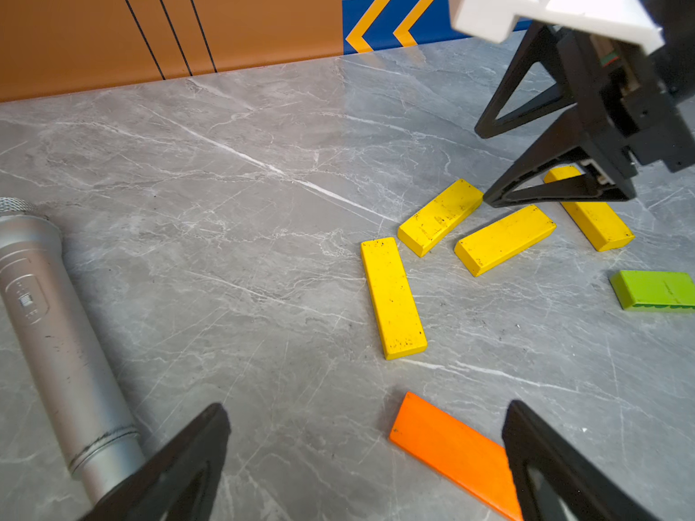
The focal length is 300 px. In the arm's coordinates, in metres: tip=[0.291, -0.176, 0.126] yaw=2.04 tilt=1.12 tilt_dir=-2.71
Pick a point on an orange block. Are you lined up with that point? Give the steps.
Orange block: at (441, 441)
Where the gripper would land if lowered vertically: (357, 452)
Error right in the image ≈ 0.049 m
Error up in the image ≈ 0.003 m
Image right, in the arm's axes = (cos(yaw), sin(yaw)) = (cos(2.04), sin(2.04)) = (-0.452, 0.892)
Image up, in the arm's axes = (-sin(yaw), cos(yaw)) = (-0.892, -0.452)
Move = error right × image right + error up × image up = 0.049 × (-0.452, 0.892) + 0.003 × (-0.892, -0.452) = (-0.025, 0.042) m
Goal = tip + move = (0.291, -0.176) + (-0.025, 0.042) = (0.266, -0.134) m
Distance to move = √((-0.025)² + 0.042²) = 0.049 m
Lined up (within 0.02 m)? 0.049 ≥ 0.02, so no
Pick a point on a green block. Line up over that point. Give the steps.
Green block: at (648, 290)
Where the gripper would land if lowered vertically: (357, 452)
Error right in the image ≈ 0.230 m
Error up in the image ≈ 0.100 m
Image right, in the arm's axes = (cos(yaw), sin(yaw)) = (cos(2.04), sin(2.04)) = (-0.452, 0.892)
Image up, in the arm's axes = (-sin(yaw), cos(yaw)) = (-0.892, -0.452)
Move = error right × image right + error up × image up = 0.230 × (-0.452, 0.892) + 0.100 × (-0.892, -0.452) = (-0.193, 0.160) m
Goal = tip + move = (0.291, -0.176) + (-0.193, 0.160) = (0.098, -0.016) m
Distance to move = √((-0.193)² + 0.160²) = 0.251 m
Lined up to begin with (within 0.02 m)? 0.251 ≥ 0.02, so no
